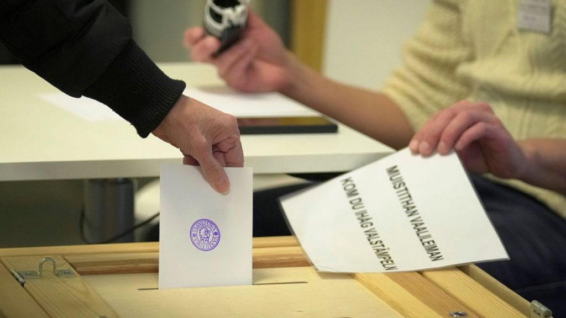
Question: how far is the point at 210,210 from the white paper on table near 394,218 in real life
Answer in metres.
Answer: 0.27

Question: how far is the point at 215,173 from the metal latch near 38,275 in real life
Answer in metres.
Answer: 0.23

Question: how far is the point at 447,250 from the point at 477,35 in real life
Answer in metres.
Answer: 0.59

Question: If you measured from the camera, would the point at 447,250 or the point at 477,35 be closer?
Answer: point at 447,250

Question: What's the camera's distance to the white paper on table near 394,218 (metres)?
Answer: 1.48

